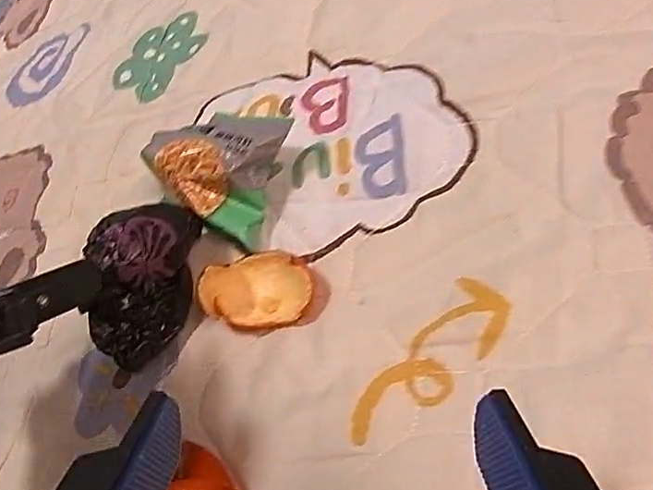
- Which horizontal direction in the frame leads the green wrapper to the crumpled black bag @ 139,292? Return JSON.
- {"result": "left"}
- Compared with 70 millimetres, is the orange peel narrower? Return JSON.
- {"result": true}
- In the photo, does the orange peel lie right or left of the crumpled black bag @ 139,292? Return JSON.
- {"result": "right"}
- From the green wrapper, is the orange peel down or up in the frame? Return JSON.
- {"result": "down"}
